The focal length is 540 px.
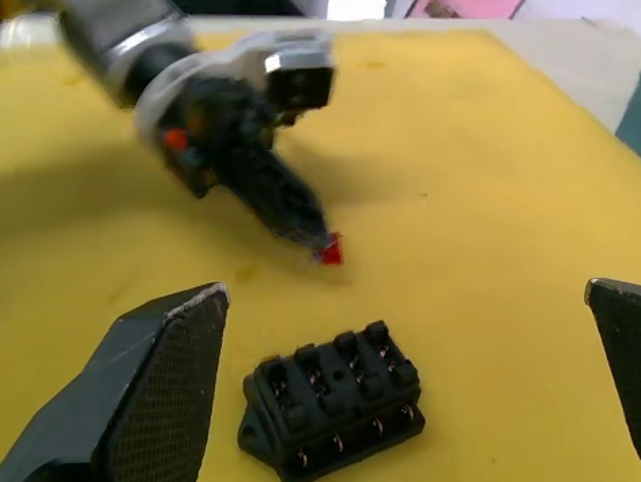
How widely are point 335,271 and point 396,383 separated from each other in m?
0.094

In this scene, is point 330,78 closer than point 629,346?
No

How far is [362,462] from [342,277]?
104 millimetres

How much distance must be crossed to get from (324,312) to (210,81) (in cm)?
13.7

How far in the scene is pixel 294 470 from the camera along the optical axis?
20.1 cm

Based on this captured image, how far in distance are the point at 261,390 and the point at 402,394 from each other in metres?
0.055

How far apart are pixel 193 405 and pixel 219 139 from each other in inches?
8.57

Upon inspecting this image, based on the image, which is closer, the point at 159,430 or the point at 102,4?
the point at 159,430

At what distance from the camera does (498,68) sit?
1.722 ft

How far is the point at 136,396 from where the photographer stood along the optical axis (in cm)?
6.5

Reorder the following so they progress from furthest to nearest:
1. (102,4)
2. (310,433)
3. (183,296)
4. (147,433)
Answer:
(102,4) > (310,433) > (183,296) > (147,433)

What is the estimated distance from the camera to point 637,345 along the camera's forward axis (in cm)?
8.2

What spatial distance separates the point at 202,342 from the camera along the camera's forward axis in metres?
0.089

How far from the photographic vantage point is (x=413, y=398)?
0.216 m

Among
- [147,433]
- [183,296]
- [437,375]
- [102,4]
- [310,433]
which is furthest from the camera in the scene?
[102,4]

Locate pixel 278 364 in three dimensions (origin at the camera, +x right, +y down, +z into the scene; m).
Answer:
(-0.016, 0.049, 0.211)

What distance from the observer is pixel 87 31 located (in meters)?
0.303

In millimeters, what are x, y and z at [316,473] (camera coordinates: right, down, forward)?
(-1, 89, 202)

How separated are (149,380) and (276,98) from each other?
0.272 meters

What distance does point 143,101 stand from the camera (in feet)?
0.965

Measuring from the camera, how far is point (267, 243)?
30.6cm

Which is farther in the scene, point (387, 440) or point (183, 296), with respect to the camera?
point (387, 440)

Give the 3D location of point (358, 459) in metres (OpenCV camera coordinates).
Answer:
(0.016, 0.088, 0.212)
